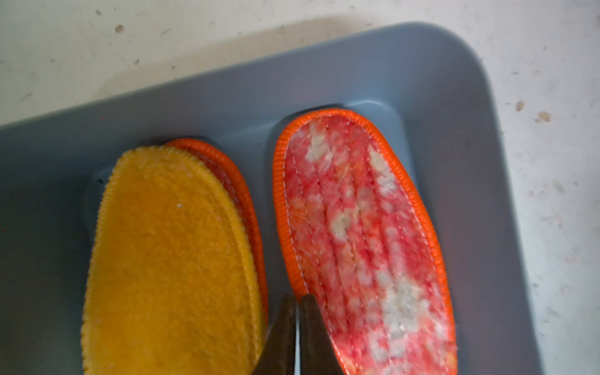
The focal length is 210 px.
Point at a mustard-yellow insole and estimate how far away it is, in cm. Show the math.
Location: (173, 313)
Endpoints: (91, 260), (252, 260)
Span in pixels = 252 − 91 = 161 px
Actual span ≈ 7.0 cm
Depth = focal length × actual span / span in pixels = 210 × 7.0 / 161 = 9.1 cm
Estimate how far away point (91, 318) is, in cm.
8.7
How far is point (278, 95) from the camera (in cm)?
9.2
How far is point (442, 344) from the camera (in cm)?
9.8
